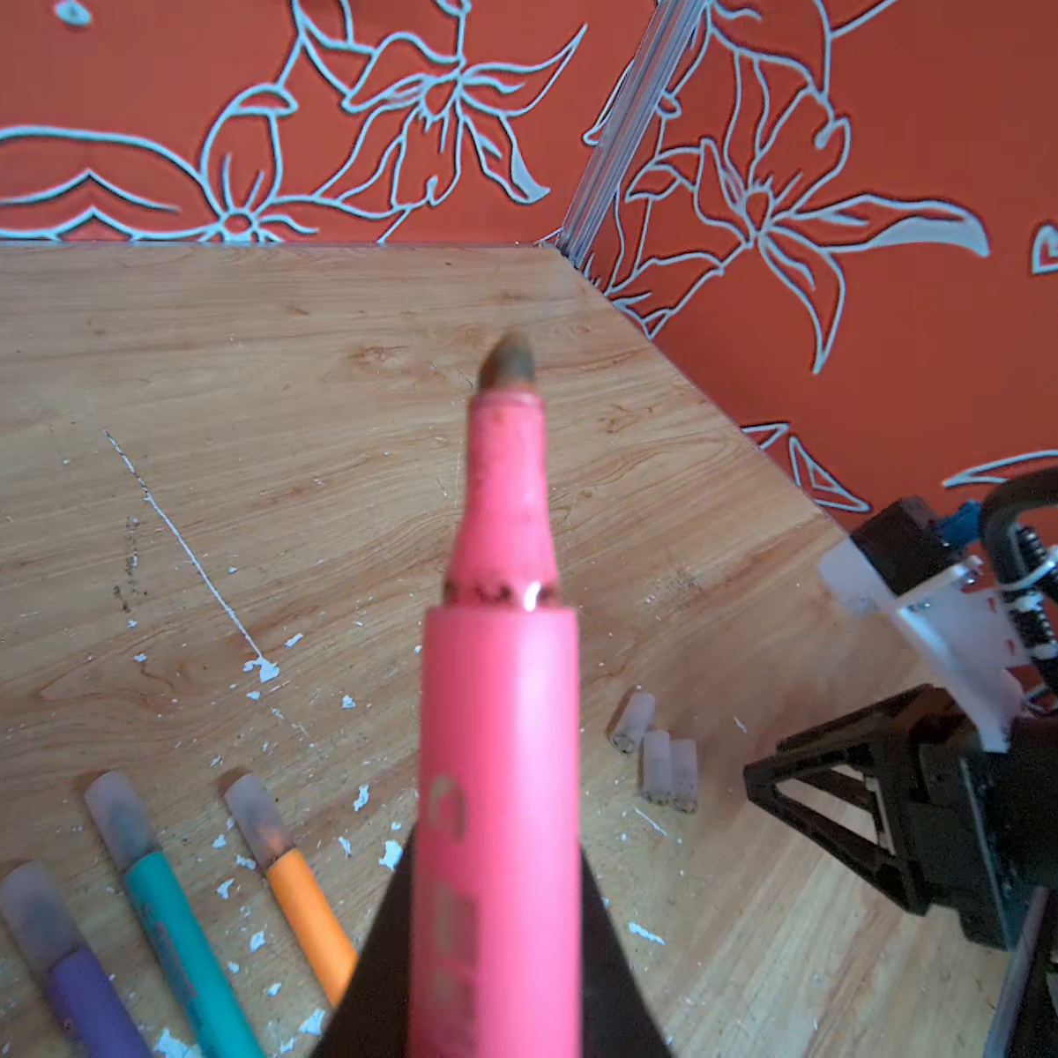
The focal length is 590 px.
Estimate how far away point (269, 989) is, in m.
0.23
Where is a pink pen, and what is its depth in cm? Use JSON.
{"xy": [496, 861], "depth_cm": 5.1}
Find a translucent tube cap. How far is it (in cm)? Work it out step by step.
Location: (115, 806)
Edges: (101, 777), (140, 858)
Size in the image = sqrt((140 - 101)^2 + (858 - 777)^2) = 90 px
Actual size ≈ 3.5 cm
Depth = focal length * actual size / size in the image = 590 * 3.5 / 90 = 22.9 cm
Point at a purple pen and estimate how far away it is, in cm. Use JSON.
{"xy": [79, 994], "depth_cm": 20.1}
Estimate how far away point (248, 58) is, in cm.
46.5
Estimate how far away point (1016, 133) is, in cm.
49.4
